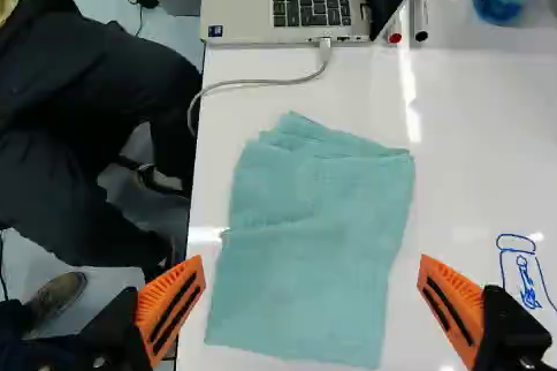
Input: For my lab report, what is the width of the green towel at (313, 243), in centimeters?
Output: Around 16.7 centimeters, I'd say.
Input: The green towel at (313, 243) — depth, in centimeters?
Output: Estimated at 26.3 centimeters.
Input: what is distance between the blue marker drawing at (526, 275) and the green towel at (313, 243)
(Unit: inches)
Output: roughly 9.1 inches
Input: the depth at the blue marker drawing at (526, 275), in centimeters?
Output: Roughly 29.0 centimeters.
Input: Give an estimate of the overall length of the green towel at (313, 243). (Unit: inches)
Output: close to 9.4 inches
